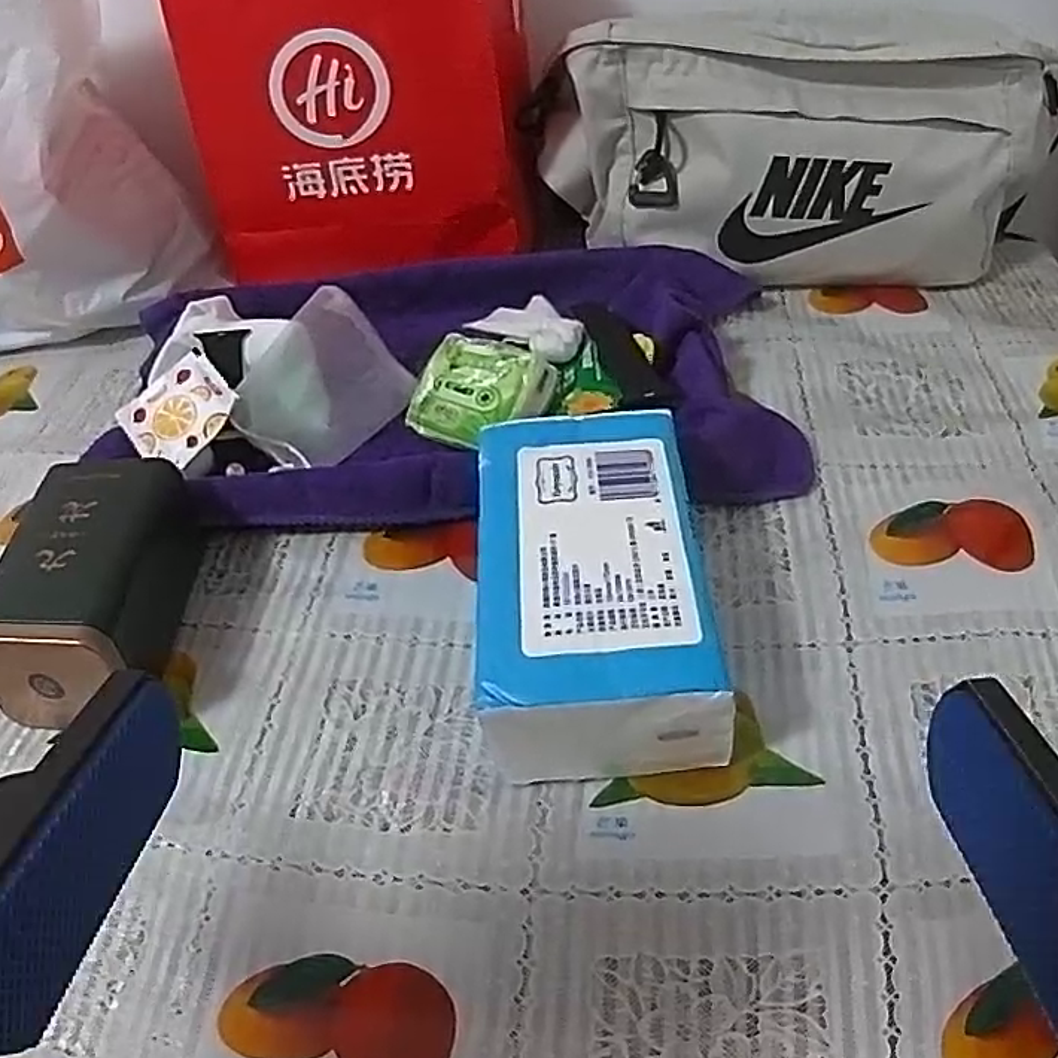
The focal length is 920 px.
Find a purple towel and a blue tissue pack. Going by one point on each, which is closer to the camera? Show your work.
Purple towel: pixel (747, 438), depth: about 44.9 cm
Blue tissue pack: pixel (605, 587), depth: about 33.8 cm
Compare the depths: 33.8 < 44.9
Closer to the camera: blue tissue pack
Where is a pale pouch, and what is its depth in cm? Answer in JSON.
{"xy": [322, 379], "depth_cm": 51.7}
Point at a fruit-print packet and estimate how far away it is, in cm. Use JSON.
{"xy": [181, 416], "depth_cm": 47.0}
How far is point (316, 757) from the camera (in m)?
0.352
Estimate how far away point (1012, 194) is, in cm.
58.6
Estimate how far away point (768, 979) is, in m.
0.263
